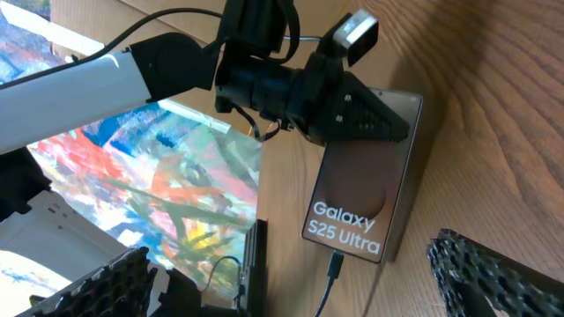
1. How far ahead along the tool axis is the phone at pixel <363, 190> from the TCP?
The phone at pixel <363, 190> is 15.6cm ahead.
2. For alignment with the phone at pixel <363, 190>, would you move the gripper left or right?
Going by the photo, right.
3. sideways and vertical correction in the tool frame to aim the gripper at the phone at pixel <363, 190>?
Shift 7.7cm to the right and 6.6cm down.
